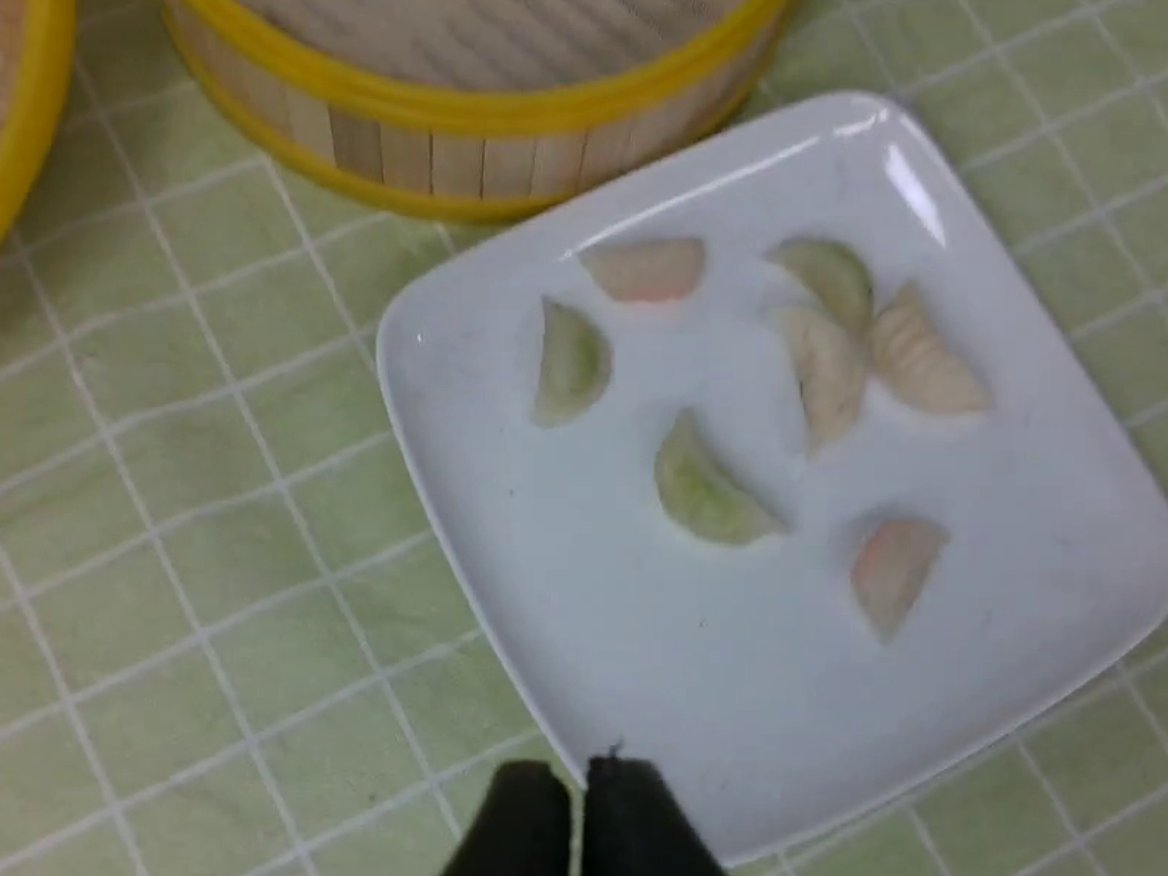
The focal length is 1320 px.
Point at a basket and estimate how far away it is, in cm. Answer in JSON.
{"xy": [431, 110], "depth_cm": 44.1}
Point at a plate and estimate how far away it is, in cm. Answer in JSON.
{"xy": [692, 651], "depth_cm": 46.1}
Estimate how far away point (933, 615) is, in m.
0.472
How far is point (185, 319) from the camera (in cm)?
48.4
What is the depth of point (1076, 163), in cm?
53.5
